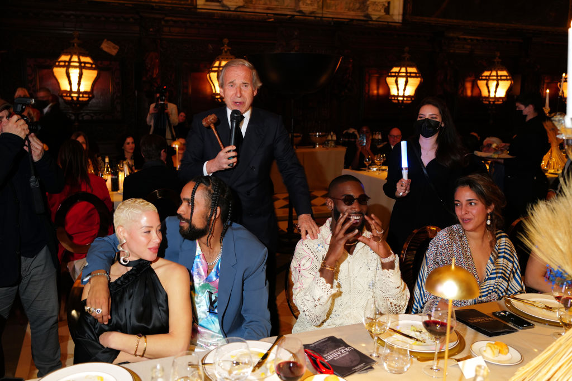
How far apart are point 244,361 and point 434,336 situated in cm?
66

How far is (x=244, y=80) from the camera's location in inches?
99.5

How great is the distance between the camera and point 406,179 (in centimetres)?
311

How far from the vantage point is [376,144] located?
7.00 m

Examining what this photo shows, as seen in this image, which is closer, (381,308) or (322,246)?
(381,308)

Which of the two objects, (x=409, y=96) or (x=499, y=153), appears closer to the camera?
(x=499, y=153)

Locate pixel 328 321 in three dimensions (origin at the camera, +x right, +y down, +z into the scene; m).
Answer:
(0.20, 0.63, 2.26)

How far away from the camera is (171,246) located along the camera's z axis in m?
2.27

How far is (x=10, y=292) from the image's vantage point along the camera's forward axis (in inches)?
101

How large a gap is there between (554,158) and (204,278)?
5917mm

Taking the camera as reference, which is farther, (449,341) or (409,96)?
(409,96)

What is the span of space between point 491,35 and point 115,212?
10341 mm

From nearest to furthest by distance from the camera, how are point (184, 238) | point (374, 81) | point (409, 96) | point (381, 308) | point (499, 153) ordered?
point (381, 308)
point (184, 238)
point (499, 153)
point (409, 96)
point (374, 81)

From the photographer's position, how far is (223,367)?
140 cm

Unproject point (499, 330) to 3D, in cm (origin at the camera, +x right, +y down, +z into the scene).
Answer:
(83, 55, 184)

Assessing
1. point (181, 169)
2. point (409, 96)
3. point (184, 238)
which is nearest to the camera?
point (184, 238)

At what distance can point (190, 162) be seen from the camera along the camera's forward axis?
2717 mm

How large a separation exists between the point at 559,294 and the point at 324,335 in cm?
95

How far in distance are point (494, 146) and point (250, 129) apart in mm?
4184

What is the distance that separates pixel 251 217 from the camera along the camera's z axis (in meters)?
2.77

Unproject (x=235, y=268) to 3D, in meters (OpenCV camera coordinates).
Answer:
(-0.23, 0.35, 2.13)

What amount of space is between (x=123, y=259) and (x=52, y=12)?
6768mm

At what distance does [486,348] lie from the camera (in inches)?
65.8
